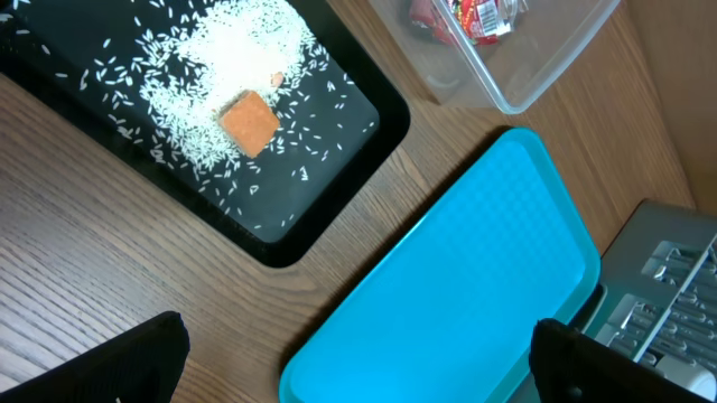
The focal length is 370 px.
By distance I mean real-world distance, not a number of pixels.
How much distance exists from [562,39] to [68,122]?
16.13 inches

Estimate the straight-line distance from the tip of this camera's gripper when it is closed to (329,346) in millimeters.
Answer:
308

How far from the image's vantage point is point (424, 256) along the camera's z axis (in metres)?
0.41

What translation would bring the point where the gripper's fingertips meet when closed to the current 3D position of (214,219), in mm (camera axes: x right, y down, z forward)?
(-121, -19, 210)

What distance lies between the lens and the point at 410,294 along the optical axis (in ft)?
1.34

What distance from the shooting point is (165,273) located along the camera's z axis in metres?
0.30

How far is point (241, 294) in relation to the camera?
1.094 ft

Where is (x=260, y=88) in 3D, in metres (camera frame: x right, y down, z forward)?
(-0.084, -0.096, 0.305)

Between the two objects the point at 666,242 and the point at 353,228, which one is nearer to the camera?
the point at 353,228

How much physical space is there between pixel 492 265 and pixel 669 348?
1.230ft

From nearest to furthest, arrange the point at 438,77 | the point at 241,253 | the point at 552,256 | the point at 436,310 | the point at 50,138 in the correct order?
the point at 50,138 < the point at 241,253 < the point at 438,77 < the point at 436,310 < the point at 552,256

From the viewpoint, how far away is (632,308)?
48.1cm

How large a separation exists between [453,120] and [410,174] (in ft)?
0.25

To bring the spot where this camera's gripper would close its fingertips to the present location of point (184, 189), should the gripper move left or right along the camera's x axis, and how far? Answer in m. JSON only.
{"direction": "left", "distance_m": 0.142}

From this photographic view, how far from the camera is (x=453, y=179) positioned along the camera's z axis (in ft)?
1.34

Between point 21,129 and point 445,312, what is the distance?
42.6 centimetres

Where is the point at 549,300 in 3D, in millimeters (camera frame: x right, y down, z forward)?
(266, 138, 508)

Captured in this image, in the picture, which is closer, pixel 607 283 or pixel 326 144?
pixel 326 144

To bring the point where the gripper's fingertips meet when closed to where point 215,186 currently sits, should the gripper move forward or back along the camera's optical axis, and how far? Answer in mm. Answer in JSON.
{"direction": "forward", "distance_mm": 209}

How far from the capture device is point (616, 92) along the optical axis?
0.49m

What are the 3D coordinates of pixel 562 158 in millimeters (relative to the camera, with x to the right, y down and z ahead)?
(266, -58, 474)

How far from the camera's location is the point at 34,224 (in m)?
0.26

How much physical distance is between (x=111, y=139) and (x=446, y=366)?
42.8cm

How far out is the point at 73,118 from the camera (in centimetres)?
25.0

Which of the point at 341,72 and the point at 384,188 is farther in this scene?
the point at 384,188

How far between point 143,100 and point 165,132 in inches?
1.07

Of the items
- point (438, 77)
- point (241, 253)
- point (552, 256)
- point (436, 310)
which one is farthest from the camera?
point (552, 256)
